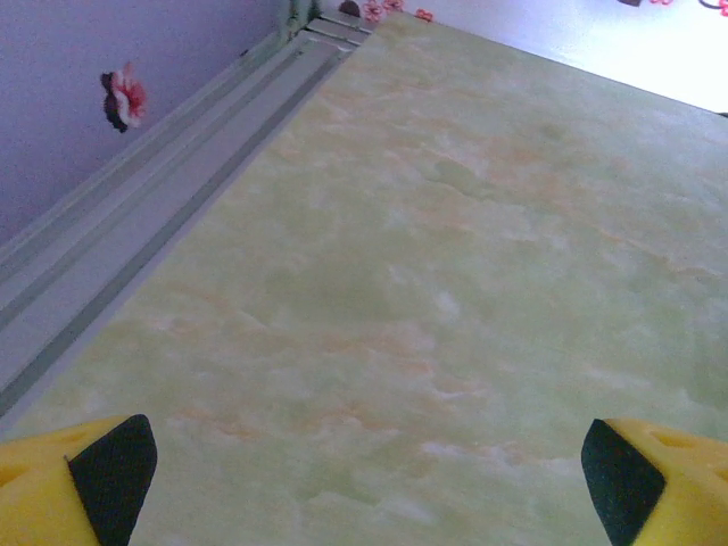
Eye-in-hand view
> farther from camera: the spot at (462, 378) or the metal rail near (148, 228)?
The metal rail near (148, 228)
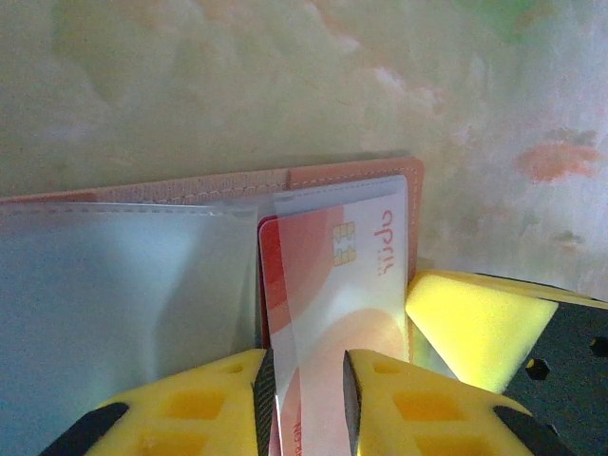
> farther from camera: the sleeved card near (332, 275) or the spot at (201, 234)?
The sleeved card near (332, 275)
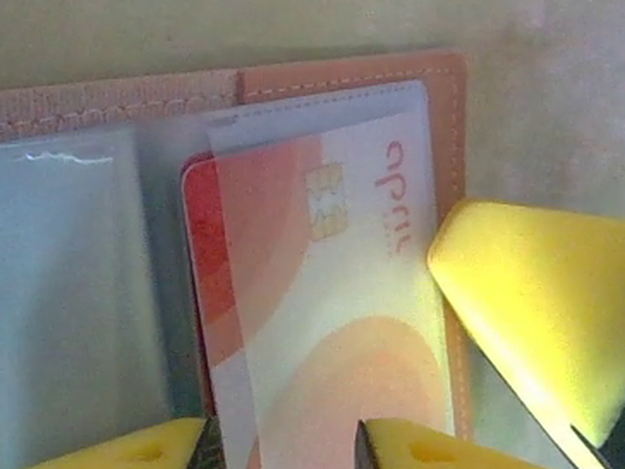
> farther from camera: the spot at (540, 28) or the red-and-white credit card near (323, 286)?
The spot at (540, 28)
